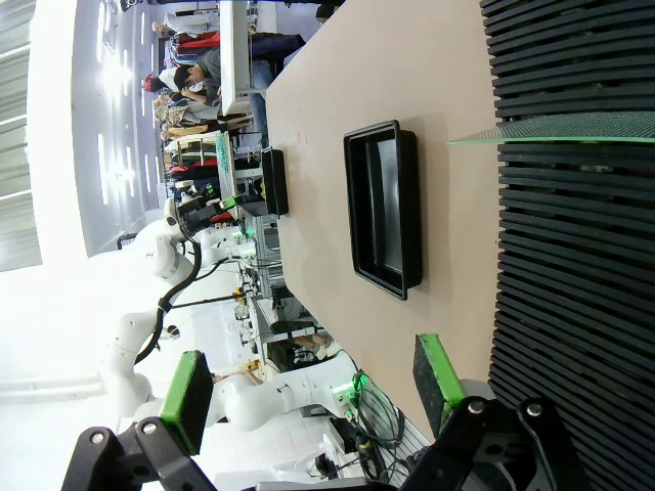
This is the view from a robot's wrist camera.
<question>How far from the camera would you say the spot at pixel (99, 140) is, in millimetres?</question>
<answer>4186 mm.</answer>
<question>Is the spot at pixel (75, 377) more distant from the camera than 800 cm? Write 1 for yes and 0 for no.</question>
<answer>0</answer>
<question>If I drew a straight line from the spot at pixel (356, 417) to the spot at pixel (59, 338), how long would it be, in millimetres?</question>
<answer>4119 mm.</answer>
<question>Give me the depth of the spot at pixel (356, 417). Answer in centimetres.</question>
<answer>101.9 cm.</answer>
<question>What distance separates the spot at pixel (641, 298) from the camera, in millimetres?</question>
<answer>146 mm.</answer>
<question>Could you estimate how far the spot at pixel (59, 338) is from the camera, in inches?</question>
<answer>137.2 in.</answer>
